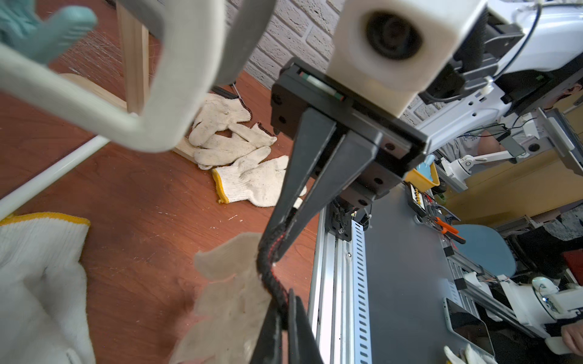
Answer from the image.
Q: After turning the printed photo 180 degrees, which side of the white rod located at [45, 178] is the off-white glove located at [225, 149] on, left or right?
[a] right
[b] left
A: [b] left
Q: Would the claim 'the white rod located at [45, 178] sits to the left of the off-white glove located at [225, 149] from the camera's view' be a mistake?
[a] no
[b] yes
A: [a] no
Q: In the OpenGL convention, where the camera looks down the negative z axis, which object has the more negative z value, the off-white glove located at [225, 149] or the white rod located at [45, 178]?
[a] the white rod
[b] the off-white glove
A: [b] the off-white glove
